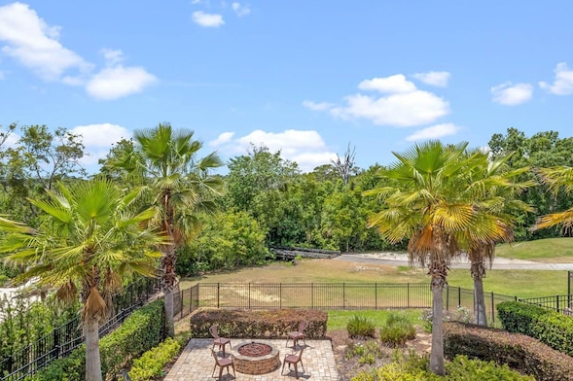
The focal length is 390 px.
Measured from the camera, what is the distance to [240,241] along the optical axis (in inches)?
1184

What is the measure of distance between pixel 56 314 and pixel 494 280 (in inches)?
926

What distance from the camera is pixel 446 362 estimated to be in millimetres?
10577

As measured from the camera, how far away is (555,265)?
28080mm

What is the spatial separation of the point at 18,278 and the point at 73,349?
3600mm

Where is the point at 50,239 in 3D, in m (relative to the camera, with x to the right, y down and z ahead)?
(-4.50, 0.94, 7.34)

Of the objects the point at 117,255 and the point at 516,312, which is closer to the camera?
the point at 117,255

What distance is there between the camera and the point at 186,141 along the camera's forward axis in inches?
484

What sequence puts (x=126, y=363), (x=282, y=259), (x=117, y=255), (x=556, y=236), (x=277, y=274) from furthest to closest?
(x=556, y=236), (x=282, y=259), (x=277, y=274), (x=126, y=363), (x=117, y=255)

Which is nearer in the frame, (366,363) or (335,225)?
(366,363)

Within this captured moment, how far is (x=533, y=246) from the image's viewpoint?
34245 millimetres

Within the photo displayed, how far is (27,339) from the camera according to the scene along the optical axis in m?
9.44

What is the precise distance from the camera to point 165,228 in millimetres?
12366

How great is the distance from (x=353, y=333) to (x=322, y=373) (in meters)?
2.81

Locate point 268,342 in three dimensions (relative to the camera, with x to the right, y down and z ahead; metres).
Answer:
(-0.64, 5.19, 13.36)

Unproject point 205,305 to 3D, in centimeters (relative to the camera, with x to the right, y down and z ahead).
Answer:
(-384, 547, 1849)

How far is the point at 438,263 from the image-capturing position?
30.2 ft

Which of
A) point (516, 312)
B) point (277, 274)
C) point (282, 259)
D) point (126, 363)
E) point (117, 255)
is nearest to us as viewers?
point (117, 255)

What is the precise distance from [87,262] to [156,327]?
5.47 m

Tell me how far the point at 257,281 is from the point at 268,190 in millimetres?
13415

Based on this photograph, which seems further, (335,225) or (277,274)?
(335,225)

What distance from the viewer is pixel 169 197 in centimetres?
1213

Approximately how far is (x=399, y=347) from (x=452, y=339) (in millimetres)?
1659
